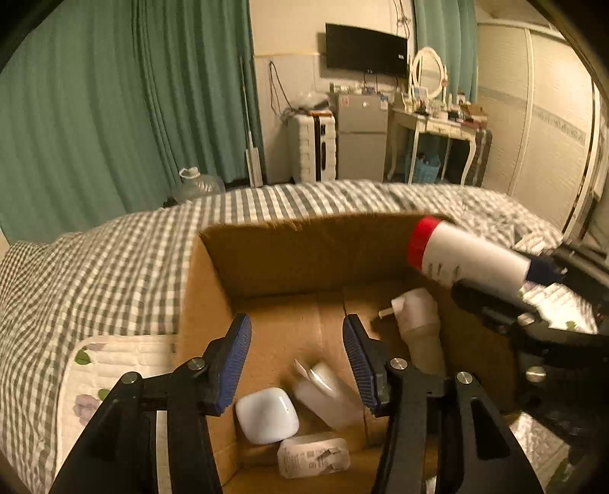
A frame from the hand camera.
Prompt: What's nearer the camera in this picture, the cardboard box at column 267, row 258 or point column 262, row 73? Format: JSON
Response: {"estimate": "cardboard box at column 267, row 258"}

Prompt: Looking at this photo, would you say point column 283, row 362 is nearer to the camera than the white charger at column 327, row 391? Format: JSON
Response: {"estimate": false}

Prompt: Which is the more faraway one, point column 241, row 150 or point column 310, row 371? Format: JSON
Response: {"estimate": "point column 241, row 150"}

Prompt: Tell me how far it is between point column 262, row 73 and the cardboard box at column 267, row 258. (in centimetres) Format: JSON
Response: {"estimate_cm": 187.3}

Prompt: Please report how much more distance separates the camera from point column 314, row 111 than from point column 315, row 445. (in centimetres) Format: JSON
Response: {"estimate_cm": 119.8}

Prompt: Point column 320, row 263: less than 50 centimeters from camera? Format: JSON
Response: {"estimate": true}

